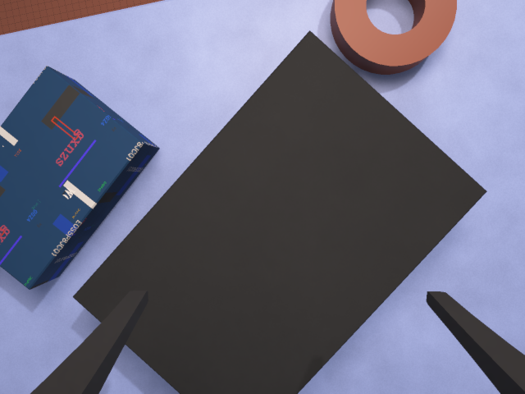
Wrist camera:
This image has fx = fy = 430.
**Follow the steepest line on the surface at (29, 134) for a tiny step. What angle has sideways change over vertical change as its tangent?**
90°

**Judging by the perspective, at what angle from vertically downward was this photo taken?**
3°

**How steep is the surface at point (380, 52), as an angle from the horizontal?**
0°

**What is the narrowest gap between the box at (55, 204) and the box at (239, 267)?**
0.023 m

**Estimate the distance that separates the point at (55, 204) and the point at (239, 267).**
0.104 m

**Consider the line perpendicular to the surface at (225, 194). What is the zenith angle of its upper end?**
0°

